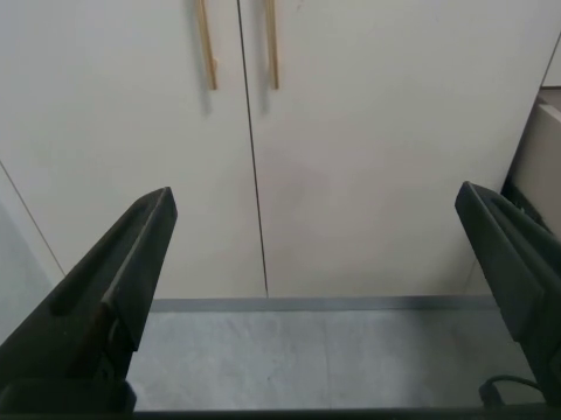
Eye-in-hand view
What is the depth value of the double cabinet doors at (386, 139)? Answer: approx. 55.5cm
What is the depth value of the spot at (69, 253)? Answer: approx. 69.6cm
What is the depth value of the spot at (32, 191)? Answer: approx. 61.8cm
